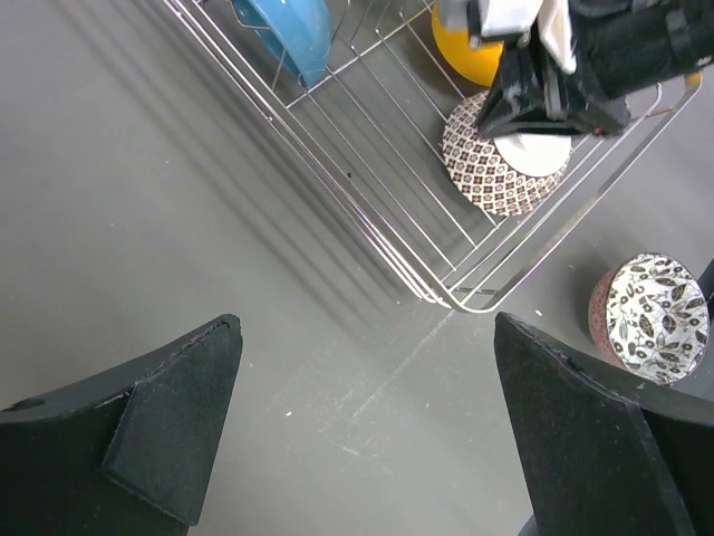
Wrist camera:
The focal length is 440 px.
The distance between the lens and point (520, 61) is 213 millimeters.
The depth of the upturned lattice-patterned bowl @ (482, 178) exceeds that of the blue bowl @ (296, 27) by 79 millimeters.
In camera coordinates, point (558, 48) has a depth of 199 millimeters.
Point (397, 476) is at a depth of 366 millimeters.
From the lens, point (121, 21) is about 354 millimeters away.
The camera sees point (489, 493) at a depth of 384 millimeters.
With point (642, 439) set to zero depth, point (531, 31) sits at 141 millimeters.
